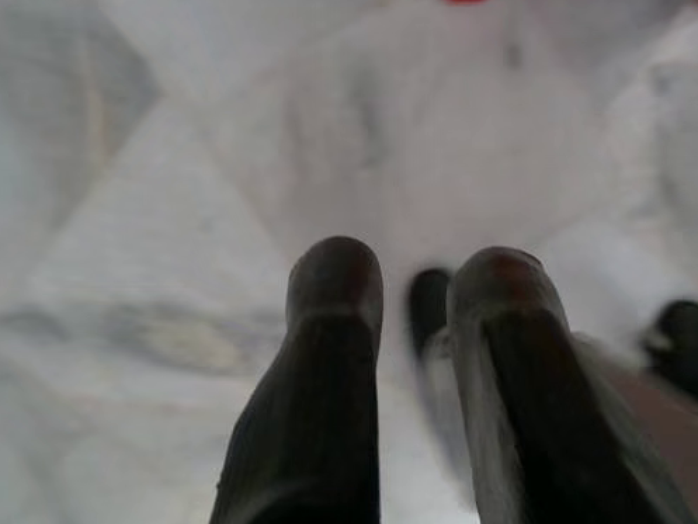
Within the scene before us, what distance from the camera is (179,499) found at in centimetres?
65.5

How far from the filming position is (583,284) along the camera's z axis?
61.1cm

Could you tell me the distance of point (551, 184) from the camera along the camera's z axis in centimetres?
60.7

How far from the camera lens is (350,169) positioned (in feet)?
2.040

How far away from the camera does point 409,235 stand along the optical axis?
620mm

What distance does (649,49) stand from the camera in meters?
0.594

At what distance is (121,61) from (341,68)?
0.246 metres

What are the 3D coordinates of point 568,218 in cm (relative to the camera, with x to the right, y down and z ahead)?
(23.6, -4.7, 60.8)

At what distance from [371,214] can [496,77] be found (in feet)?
0.654

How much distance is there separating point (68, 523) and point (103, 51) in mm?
538

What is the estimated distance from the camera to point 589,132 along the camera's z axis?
602 mm

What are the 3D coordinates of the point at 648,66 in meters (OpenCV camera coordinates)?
(0.321, -0.210, 0.595)

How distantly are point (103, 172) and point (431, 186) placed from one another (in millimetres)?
365

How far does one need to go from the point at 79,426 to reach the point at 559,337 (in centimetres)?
69.9

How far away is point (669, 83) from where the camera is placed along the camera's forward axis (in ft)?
1.951

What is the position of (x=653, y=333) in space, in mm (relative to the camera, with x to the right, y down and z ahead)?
(330, 78, 606)

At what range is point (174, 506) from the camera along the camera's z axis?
656 mm

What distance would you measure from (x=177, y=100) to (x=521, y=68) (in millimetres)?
377
